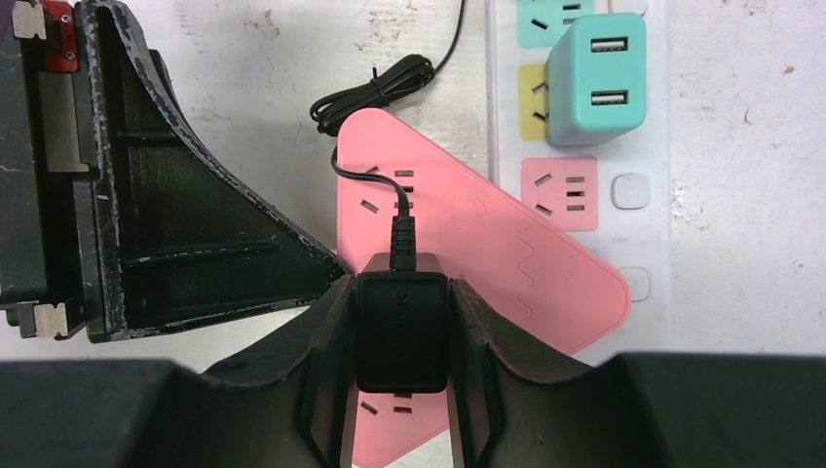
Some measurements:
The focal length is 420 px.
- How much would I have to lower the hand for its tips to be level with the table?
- roughly 0.080 m
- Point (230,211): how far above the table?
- roughly 0.095 m
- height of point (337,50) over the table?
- roughly 0.000 m
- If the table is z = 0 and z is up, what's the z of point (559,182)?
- roughly 0.031 m
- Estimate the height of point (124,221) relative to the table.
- roughly 0.114 m
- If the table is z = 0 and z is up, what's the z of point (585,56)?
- roughly 0.077 m
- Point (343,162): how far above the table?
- roughly 0.056 m
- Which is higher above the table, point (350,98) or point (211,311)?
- point (211,311)
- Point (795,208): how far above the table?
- roughly 0.000 m
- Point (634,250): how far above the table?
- roughly 0.029 m
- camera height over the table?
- roughly 0.228 m
